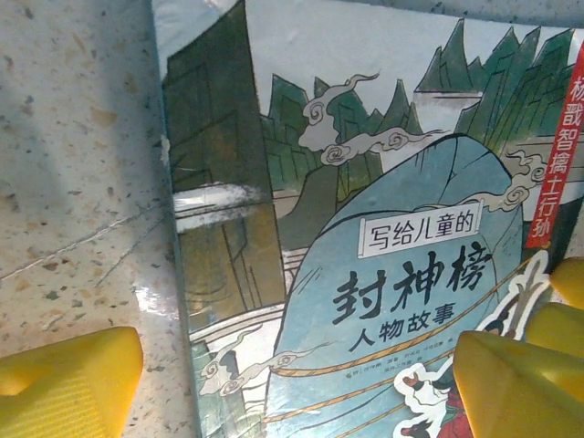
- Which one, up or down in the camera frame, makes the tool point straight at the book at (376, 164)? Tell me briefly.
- Up, in its own frame.
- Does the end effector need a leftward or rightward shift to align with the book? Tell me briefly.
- My answer: right.
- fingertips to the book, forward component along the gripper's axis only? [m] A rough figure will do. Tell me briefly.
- Approx. 0.04 m.
